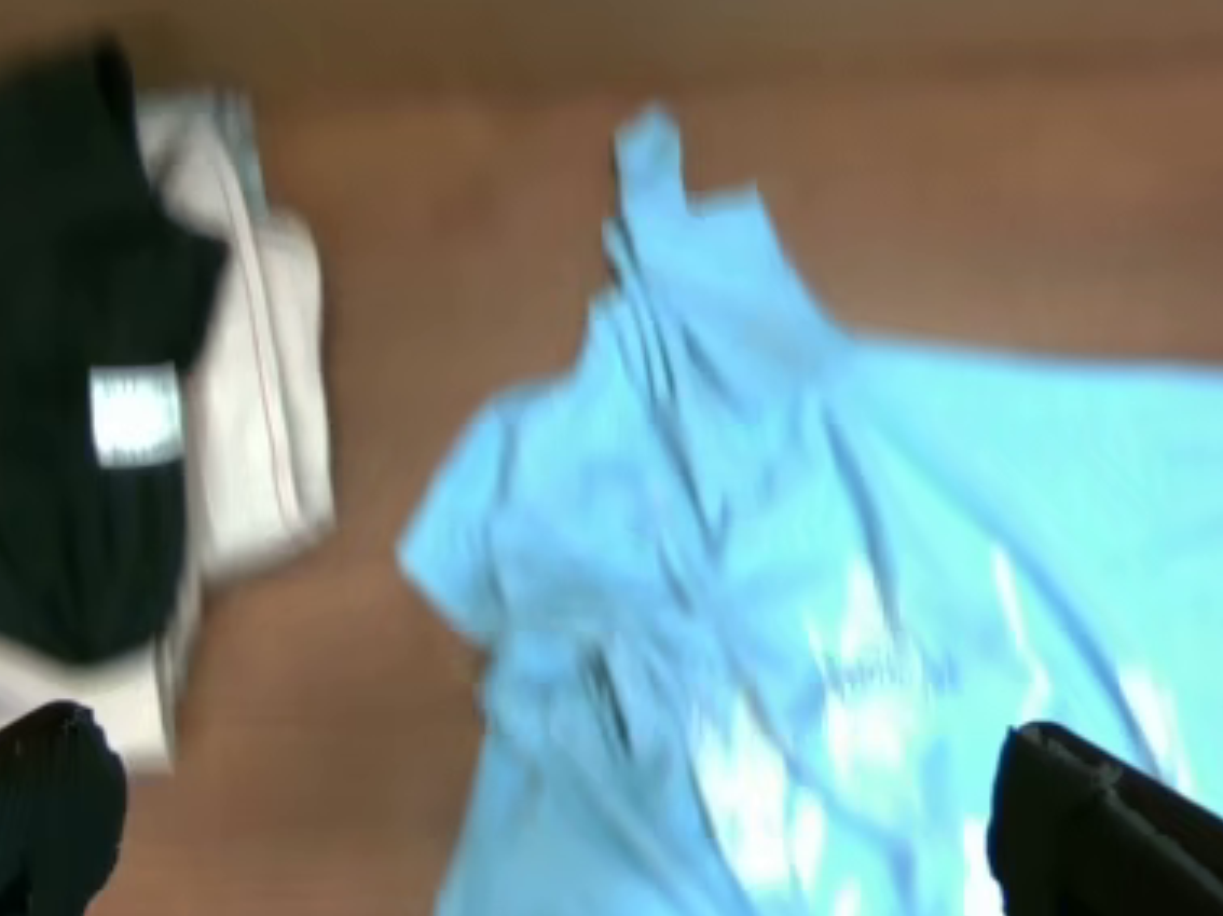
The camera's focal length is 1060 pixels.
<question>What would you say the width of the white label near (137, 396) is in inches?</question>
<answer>Looks like 1.3 inches.</answer>
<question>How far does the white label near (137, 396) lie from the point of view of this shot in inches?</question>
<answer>Looks like 15.6 inches.</answer>
